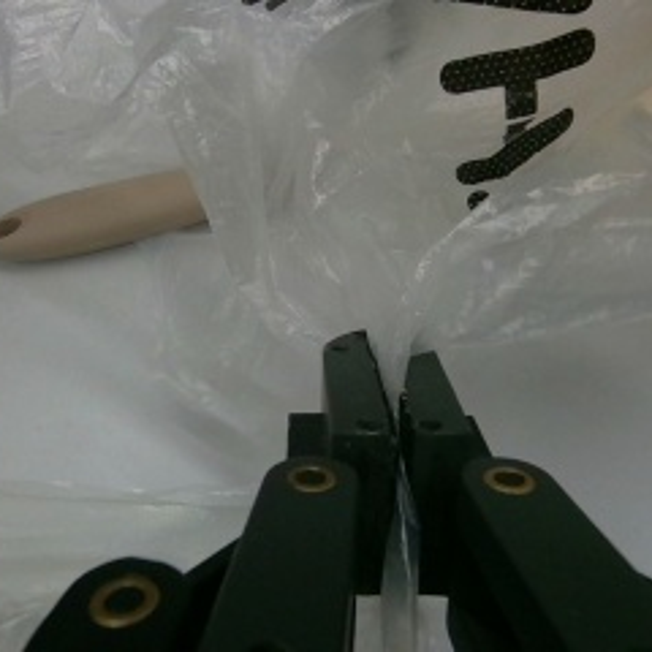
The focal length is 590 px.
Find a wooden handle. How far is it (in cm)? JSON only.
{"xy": [96, 218], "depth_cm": 19.8}
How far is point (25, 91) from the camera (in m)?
0.241
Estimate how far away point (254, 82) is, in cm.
15.5
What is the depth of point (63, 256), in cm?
20.5
